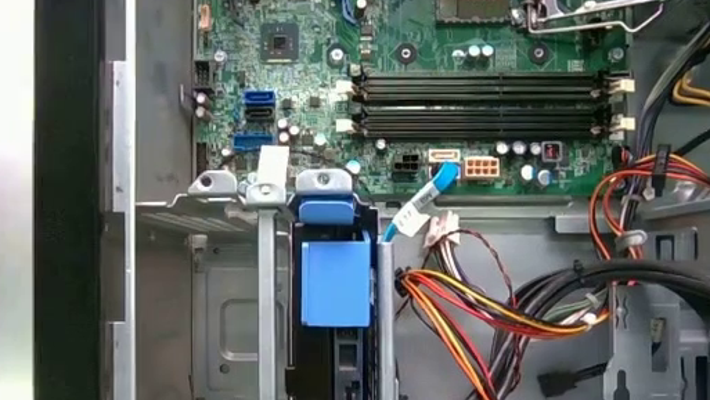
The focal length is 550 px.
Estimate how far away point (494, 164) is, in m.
0.30
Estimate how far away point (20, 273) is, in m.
0.33
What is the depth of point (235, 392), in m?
0.32
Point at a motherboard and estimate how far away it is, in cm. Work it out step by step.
Position in the image: (368, 46)
Edges: (197, 58), (627, 58)
Size in the image = 627 − 197 = 430 px
True size ≈ 24.2 cm
Distance from the camera = focal length × true size ÷ size in the image = 550 × 24.2 ÷ 430 = 31.0 cm
